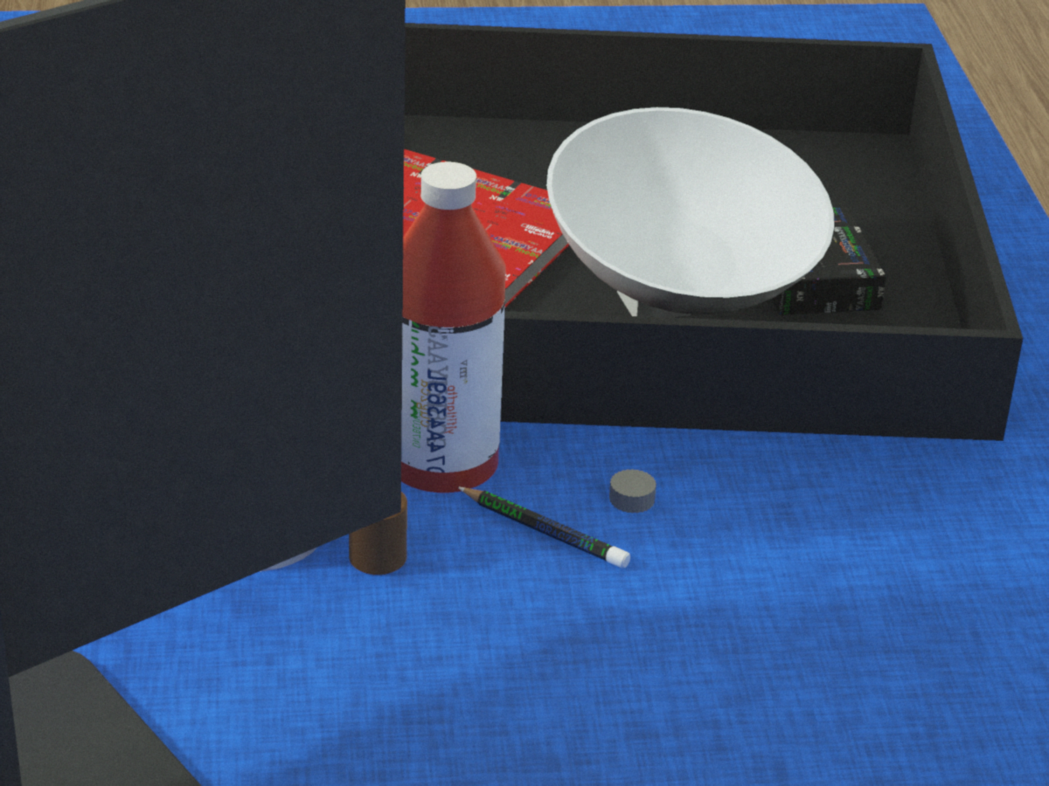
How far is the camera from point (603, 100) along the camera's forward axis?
169.4cm

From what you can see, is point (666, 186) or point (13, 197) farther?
point (666, 186)

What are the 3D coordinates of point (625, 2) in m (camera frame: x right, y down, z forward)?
(0.169, -0.656, 3.797)

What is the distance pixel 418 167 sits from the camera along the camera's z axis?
63.13 inches

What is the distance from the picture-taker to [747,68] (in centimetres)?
167.7

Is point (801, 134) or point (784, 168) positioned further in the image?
point (801, 134)

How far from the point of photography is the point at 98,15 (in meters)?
0.91

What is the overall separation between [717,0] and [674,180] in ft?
7.84

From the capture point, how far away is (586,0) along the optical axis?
3796mm

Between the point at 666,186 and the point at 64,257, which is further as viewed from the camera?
the point at 666,186

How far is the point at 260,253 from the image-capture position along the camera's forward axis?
40.52 inches

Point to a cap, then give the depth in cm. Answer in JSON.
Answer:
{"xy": [632, 491], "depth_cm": 130.8}

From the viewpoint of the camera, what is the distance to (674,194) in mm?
1495

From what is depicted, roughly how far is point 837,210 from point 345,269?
1.882 feet

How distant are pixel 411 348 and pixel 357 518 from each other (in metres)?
0.15

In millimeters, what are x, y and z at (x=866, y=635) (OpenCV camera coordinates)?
(186, 132, 1228)

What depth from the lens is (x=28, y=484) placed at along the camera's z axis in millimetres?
1009

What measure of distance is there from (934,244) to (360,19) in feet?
2.22

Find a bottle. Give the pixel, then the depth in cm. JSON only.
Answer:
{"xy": [450, 338], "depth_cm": 125.9}
